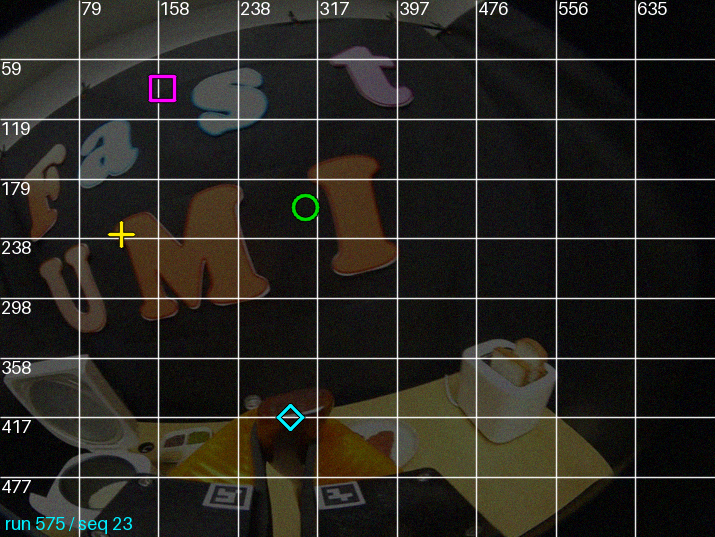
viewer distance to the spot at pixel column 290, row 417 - 0.080 metres
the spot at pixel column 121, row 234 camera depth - 0.508 metres
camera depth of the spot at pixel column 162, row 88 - 0.481 metres
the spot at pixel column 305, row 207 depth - 0.611 metres
